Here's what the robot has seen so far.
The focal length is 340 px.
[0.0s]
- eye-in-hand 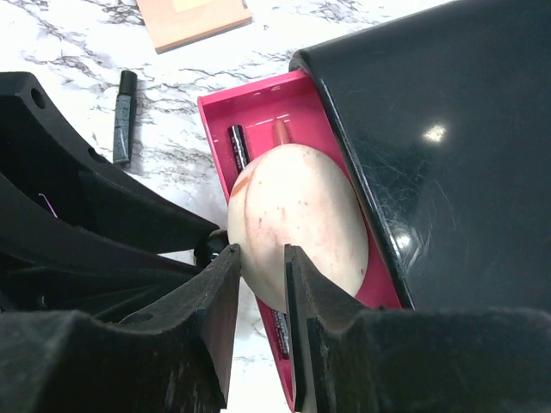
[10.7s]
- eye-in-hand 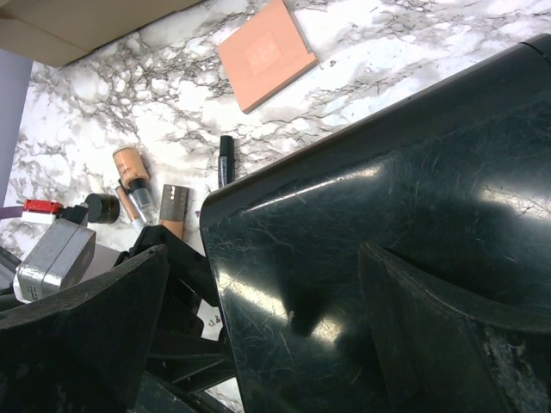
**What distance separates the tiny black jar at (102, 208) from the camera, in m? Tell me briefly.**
0.494 metres or so.

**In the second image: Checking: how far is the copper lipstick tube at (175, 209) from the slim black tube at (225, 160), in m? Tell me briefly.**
Close to 0.094 metres.

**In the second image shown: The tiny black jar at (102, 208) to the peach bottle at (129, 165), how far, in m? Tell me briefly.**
Close to 0.083 metres.

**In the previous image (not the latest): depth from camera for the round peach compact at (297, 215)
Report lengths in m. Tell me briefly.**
0.158 metres, roughly.

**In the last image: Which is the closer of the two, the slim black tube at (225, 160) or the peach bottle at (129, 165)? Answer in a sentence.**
The slim black tube is closer to the camera.

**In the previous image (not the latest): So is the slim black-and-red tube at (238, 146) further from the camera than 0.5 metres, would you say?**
No.

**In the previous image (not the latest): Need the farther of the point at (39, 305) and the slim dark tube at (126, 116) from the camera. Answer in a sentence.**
That would be the slim dark tube at (126, 116).

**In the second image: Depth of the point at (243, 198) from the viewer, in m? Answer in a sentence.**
Its depth is about 0.183 metres.

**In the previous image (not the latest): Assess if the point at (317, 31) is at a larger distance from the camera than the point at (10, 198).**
Yes.

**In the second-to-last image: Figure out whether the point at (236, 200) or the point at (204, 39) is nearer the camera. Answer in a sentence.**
It's the point at (236, 200).

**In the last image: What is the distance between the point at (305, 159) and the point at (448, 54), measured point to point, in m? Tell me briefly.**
About 0.236 metres apart.

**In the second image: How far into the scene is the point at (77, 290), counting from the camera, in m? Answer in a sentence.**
Its depth is about 0.095 metres.

